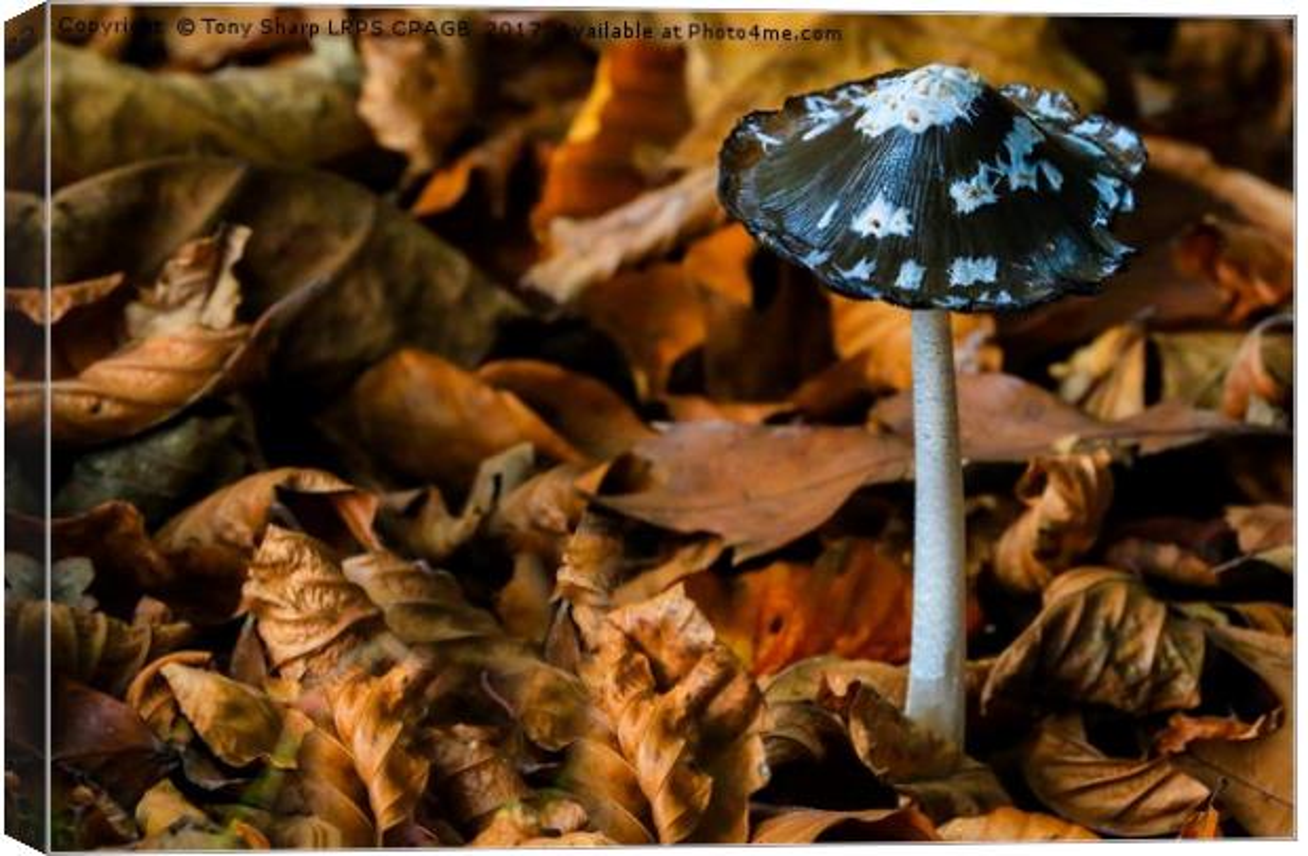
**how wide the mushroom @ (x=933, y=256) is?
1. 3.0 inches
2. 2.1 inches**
2

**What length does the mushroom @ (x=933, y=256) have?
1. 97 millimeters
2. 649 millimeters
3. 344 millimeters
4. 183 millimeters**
1

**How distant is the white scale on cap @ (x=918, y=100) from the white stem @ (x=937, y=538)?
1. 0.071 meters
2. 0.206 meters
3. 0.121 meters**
1

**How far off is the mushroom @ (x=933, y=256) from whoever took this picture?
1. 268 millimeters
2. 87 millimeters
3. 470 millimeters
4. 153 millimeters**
3

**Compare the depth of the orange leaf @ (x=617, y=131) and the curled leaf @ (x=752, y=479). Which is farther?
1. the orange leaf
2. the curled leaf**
1

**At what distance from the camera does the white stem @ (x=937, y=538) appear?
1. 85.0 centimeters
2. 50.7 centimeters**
2

